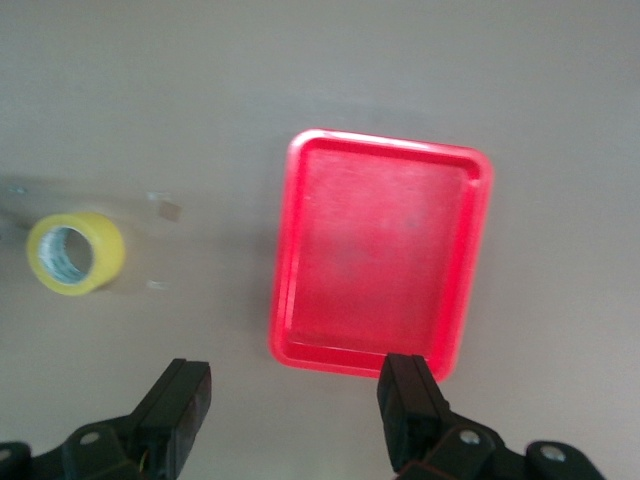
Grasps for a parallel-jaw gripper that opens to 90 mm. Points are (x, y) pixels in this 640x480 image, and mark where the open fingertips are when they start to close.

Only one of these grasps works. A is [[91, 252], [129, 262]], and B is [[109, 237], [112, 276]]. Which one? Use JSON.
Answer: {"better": "A", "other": "too_narrow"}

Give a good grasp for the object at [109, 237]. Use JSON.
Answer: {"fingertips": [[60, 207], [72, 236]]}

